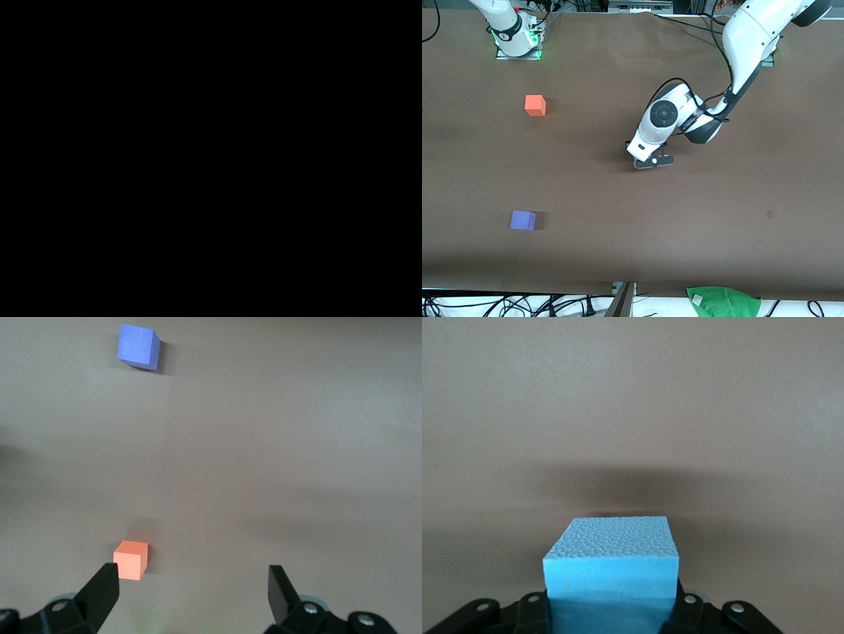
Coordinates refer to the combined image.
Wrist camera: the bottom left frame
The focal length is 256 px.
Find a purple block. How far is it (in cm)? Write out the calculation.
Location: (139, 347)
Opposite edges: (118, 344), (159, 350)
Span in pixels = sqrt((159 - 118)**2 + (350 - 344)**2) = 41 px
Actual span ~ 7.7 cm
Depth = focal length * actual span / span in pixels = 256 * 7.7 / 41 = 48.1 cm
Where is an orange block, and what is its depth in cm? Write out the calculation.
Location: (131, 559)
Opposite edges: (127, 579), (132, 541)
Span in pixels = sqrt((132 - 127)**2 + (579 - 541)**2) = 38 px
Actual span ~ 8.4 cm
Depth = focal length * actual span / span in pixels = 256 * 8.4 / 38 = 56.6 cm
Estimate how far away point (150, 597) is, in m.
0.642
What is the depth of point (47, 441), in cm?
56.3
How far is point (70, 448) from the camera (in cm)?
56.5
